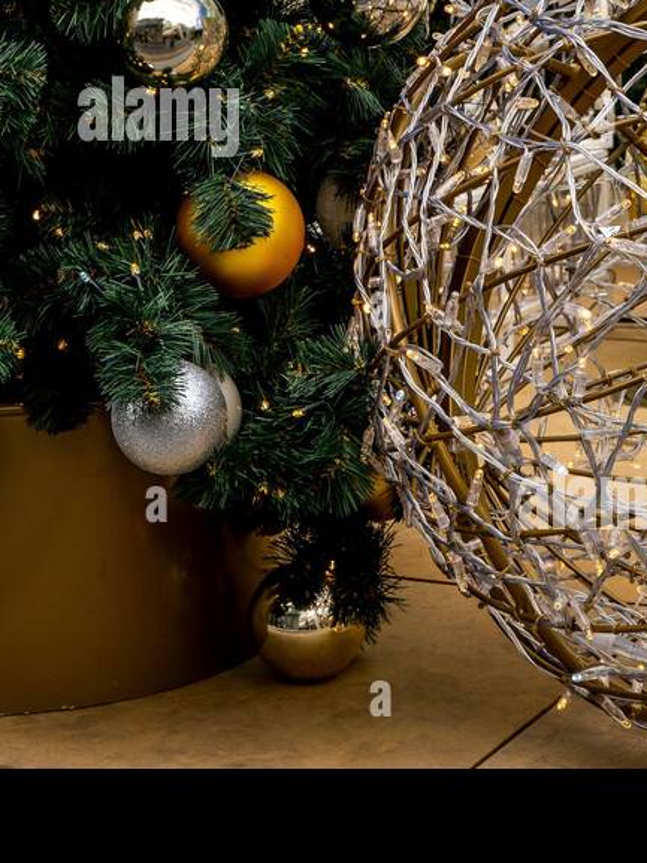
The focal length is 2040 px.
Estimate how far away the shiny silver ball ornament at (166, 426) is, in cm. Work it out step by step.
Opposite edges: (118, 449), (229, 385)
Physical size ≈ 18.4 cm
Apparent size = √((229 − 118)² + (449 − 385)²) = 128 px
Depth = focal length × physical size ÷ apparent size = 2040 × 18.4 ÷ 128 = 293.2 cm
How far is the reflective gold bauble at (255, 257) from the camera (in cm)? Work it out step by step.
Opposite edges: (192, 261), (303, 213)
Physical size ≈ 18.2 cm
Apparent size = √((303 − 192)² + (261 − 213)²) = 121 px
Depth = focal length × physical size ÷ apparent size = 2040 × 18.2 ÷ 121 = 306.8 cm
